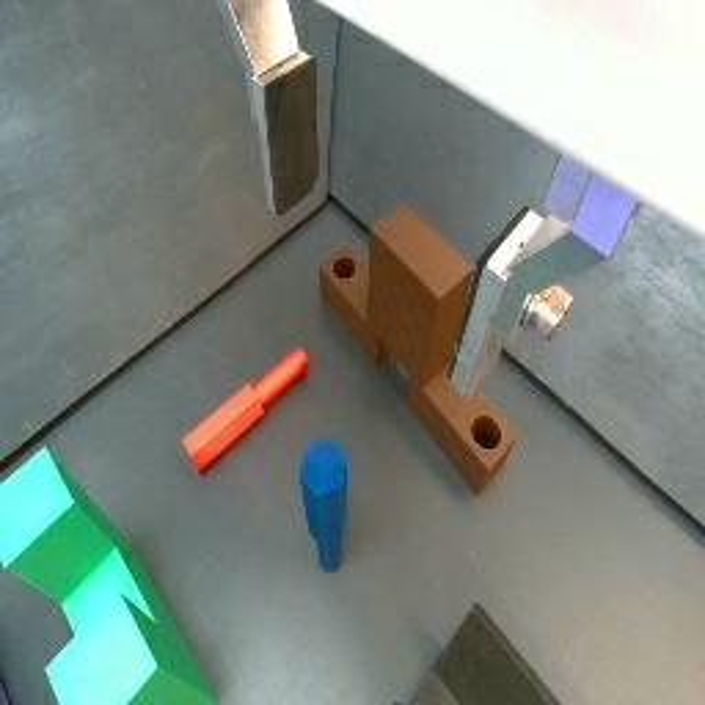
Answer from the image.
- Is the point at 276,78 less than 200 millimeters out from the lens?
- yes
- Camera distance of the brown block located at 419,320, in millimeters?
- 269 millimeters
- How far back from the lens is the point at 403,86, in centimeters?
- 35.6 centimeters
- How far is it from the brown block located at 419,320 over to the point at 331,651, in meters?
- 0.158 meters
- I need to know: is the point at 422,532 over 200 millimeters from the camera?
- yes
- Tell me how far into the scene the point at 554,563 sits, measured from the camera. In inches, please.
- 10.9 inches
